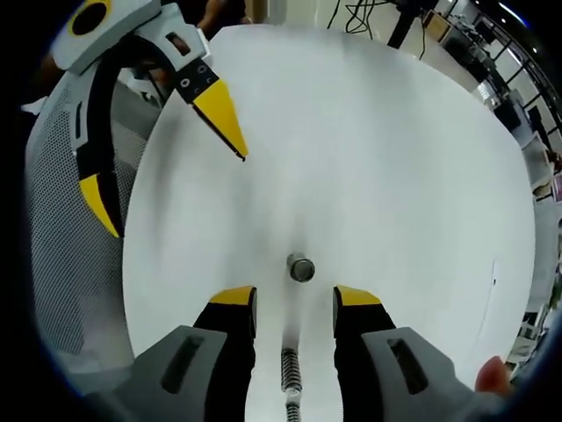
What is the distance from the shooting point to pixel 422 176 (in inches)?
7.14

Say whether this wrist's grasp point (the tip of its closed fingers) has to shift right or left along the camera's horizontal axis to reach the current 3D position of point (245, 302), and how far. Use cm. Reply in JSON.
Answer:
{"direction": "left", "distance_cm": 2.6}

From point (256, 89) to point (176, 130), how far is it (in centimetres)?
11.0

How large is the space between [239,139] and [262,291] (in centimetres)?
12.3

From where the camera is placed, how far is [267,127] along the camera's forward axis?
0.184m

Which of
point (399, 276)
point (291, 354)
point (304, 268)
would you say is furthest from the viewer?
point (399, 276)

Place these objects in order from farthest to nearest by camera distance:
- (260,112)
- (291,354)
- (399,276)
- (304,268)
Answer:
(260,112), (399,276), (291,354), (304,268)

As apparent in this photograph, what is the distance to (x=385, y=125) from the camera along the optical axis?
19.3 centimetres

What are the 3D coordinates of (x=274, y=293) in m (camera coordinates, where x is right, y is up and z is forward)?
(-0.012, -0.073, 0.151)

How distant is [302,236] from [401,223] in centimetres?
10.6

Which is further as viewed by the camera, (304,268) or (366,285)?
(366,285)

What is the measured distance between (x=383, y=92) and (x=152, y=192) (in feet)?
1.070

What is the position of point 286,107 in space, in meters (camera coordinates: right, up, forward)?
(-0.001, 0.115, 0.190)

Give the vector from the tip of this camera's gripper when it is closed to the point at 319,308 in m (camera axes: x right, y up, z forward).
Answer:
(0.024, -0.027, 0.024)

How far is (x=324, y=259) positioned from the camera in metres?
0.159

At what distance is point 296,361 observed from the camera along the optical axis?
128 mm

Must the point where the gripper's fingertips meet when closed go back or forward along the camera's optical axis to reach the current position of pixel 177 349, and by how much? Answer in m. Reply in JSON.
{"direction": "back", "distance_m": 0.082}

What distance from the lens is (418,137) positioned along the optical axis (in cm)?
19.3

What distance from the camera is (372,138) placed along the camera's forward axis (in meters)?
0.187

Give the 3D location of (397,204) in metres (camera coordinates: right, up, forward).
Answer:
(0.115, 0.005, 0.172)

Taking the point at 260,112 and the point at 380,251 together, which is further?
the point at 260,112

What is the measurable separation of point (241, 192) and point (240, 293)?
0.098 m

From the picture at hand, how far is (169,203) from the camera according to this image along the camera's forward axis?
16.3 centimetres

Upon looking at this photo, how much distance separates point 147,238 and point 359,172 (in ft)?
0.763

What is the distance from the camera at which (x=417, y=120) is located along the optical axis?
0.200 metres

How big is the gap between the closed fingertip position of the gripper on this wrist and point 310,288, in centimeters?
3.3

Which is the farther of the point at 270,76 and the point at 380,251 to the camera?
the point at 270,76
